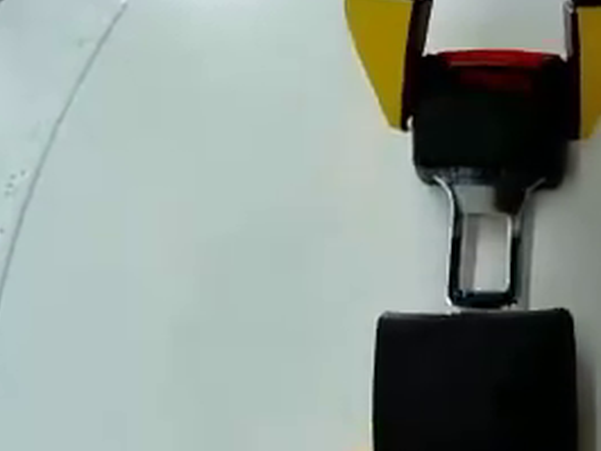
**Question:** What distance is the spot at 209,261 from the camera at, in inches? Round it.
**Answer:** Its depth is about 7 in.

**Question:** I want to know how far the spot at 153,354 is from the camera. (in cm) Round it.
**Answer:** The spot at 153,354 sits about 18 cm away.

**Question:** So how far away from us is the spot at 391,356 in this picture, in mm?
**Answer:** Looks like 111 mm.

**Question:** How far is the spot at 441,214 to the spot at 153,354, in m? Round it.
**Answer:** I'd say 0.12 m.

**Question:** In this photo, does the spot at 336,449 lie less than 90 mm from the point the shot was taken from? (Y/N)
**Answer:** N

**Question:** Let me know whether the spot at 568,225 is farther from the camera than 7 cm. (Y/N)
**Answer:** Y

